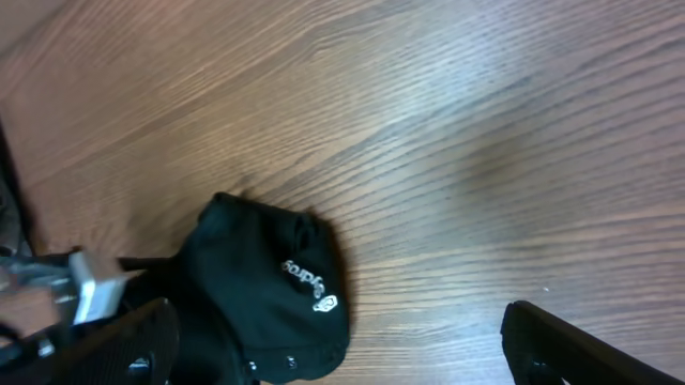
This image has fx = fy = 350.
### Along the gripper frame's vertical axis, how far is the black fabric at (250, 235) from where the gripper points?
10.0 centimetres down

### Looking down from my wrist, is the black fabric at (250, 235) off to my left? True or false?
true

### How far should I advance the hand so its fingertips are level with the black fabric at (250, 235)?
20.3 centimetres

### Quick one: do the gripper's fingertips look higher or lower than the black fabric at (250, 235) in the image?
lower

